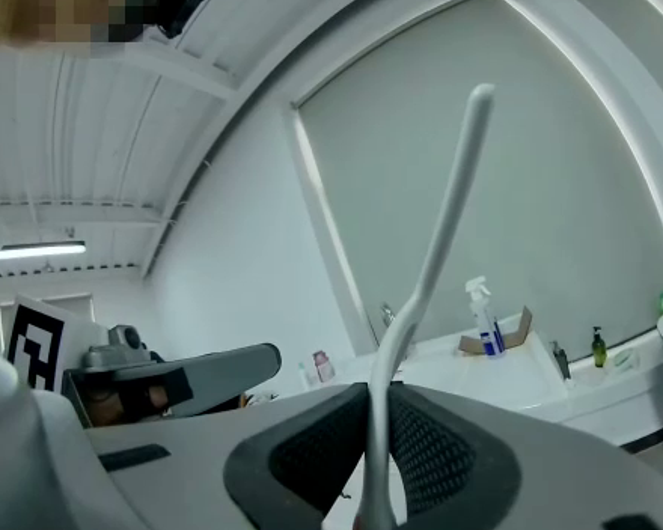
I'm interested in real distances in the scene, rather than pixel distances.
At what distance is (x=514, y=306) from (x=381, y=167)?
0.95 meters

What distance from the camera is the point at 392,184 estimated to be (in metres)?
1.11

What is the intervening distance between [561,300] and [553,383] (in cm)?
67.3

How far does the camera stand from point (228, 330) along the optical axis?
1.84 metres

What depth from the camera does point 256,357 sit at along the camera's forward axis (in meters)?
0.15

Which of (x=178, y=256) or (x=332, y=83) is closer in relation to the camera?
(x=332, y=83)

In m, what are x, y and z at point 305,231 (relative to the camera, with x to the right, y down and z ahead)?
(-0.143, -0.181, 1.233)

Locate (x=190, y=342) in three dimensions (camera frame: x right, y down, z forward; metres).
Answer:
(-1.677, 0.888, 2.505)

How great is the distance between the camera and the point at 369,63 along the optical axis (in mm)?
1148

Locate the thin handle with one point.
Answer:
(416, 300)

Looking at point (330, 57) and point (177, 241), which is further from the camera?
point (177, 241)

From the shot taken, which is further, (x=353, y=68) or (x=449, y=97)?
(x=353, y=68)

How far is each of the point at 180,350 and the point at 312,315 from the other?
8.850 feet

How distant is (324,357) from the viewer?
1.07m

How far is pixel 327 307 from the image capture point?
1.16 m

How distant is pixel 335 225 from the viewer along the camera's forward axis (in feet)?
4.38

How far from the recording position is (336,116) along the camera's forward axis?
1308 mm

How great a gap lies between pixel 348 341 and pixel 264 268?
724 mm
